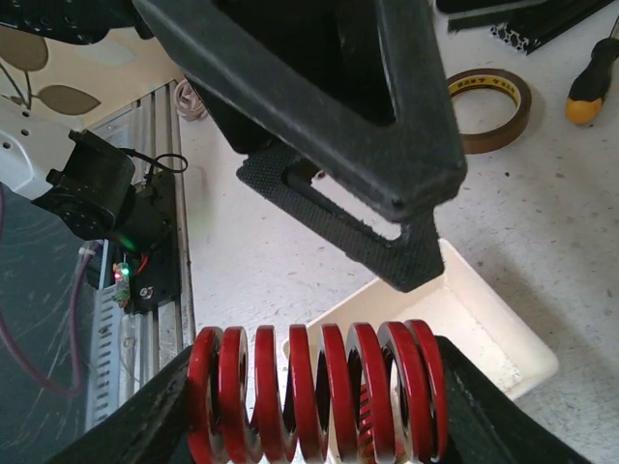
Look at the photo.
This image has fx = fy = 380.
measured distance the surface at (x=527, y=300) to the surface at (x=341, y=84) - 9.9 in
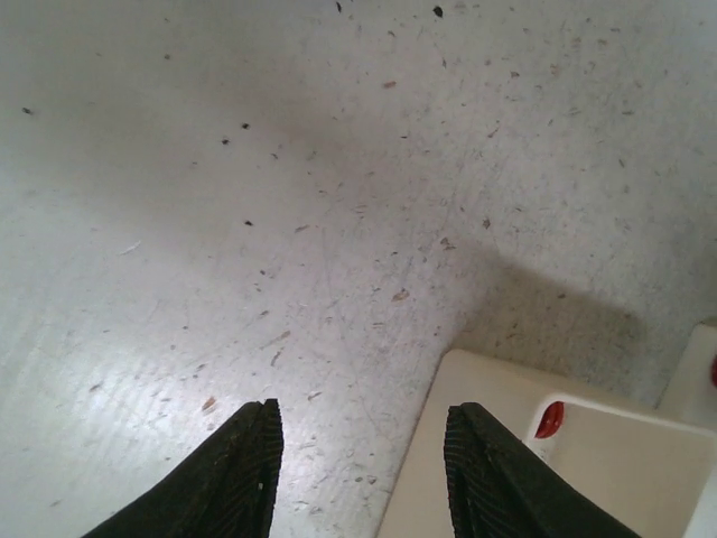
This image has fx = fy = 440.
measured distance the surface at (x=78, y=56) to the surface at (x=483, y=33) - 6.3 in
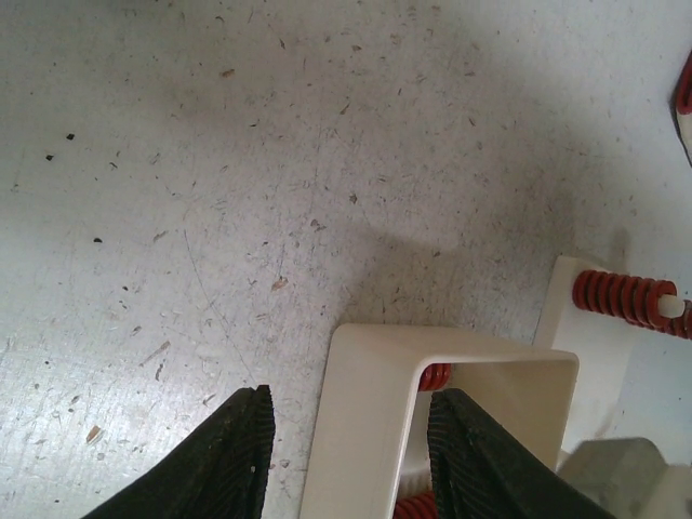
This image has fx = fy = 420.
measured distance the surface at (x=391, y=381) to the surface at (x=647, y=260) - 13.2 in
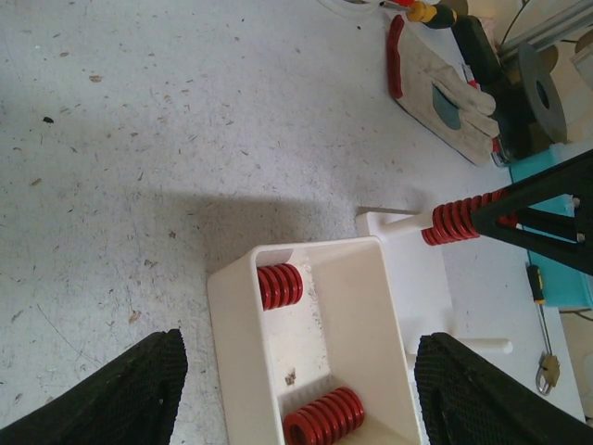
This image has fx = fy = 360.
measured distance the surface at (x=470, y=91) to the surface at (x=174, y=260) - 20.4 in
